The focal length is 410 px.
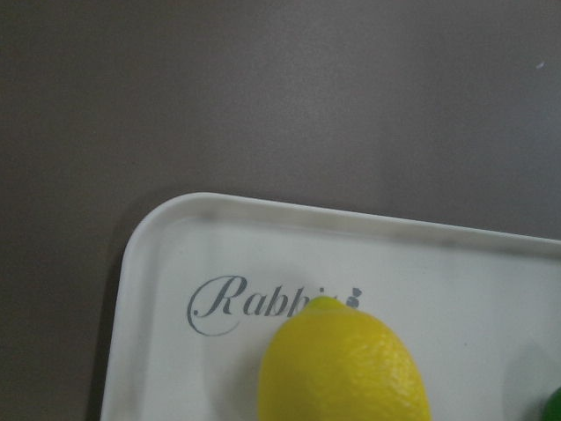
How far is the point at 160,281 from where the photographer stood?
0.601 feet

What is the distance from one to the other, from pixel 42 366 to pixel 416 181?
0.210 meters

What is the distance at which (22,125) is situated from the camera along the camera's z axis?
0.588ft

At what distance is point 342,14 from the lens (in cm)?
25.2

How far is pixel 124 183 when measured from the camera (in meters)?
0.189

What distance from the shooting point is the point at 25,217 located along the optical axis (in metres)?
0.172

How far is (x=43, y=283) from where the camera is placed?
0.169 metres

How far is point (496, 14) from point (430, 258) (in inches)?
7.79

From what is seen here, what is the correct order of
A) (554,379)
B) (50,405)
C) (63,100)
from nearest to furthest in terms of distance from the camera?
(50,405) < (63,100) < (554,379)

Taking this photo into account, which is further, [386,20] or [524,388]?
[386,20]

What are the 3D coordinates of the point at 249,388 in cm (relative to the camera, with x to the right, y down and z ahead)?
(-1.4, 8.1, 18.6)

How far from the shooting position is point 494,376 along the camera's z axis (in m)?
0.232

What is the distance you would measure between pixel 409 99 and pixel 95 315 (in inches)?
8.33

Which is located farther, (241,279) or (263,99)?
(263,99)

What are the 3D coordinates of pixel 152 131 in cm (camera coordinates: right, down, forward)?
(-6.2, -3.8, 19.8)

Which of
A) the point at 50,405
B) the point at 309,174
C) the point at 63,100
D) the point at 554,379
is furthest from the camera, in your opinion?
the point at 554,379

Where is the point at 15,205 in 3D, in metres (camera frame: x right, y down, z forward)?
(-0.111, -0.002, 0.172)

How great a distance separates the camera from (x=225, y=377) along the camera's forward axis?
0.184 metres

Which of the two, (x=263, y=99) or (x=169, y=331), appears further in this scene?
(x=263, y=99)

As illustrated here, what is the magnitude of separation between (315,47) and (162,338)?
0.179 m

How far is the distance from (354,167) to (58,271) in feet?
0.512

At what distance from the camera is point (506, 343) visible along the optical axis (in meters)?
0.239

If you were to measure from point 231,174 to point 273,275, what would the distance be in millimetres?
55
